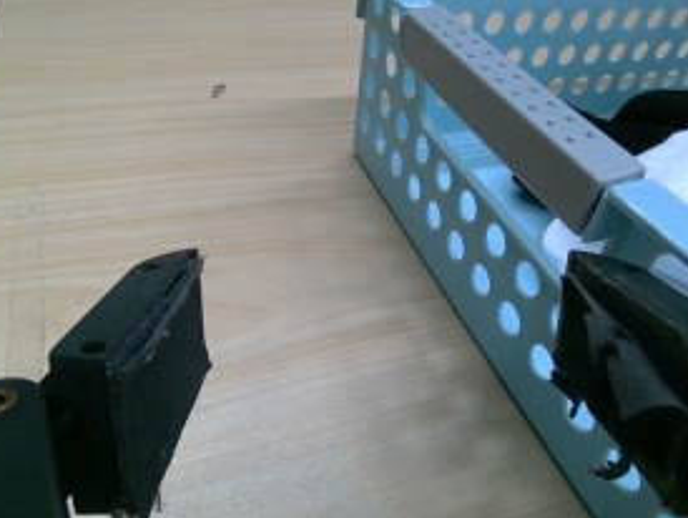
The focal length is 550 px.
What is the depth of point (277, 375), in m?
0.16
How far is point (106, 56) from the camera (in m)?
0.29
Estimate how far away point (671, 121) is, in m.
0.25
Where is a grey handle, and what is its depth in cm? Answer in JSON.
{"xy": [568, 162], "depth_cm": 10.2}
